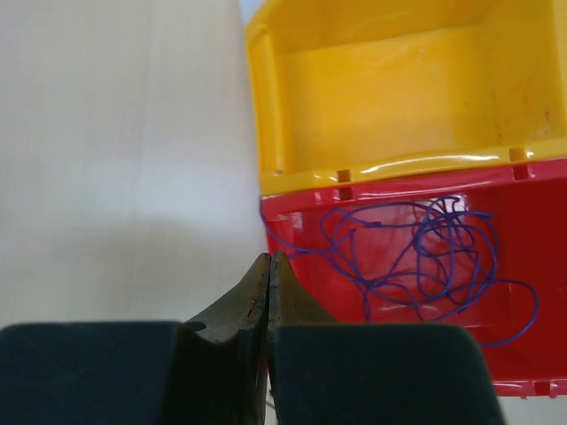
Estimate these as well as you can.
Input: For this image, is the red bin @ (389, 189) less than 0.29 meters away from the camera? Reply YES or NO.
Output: YES
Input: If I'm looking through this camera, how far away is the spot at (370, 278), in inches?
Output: 10.3 inches
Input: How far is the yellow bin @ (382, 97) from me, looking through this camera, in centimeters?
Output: 26.0 centimeters
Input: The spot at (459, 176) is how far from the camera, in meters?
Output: 0.183 meters
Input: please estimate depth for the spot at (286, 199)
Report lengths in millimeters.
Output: 214 millimeters
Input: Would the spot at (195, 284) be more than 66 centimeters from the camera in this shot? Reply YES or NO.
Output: NO
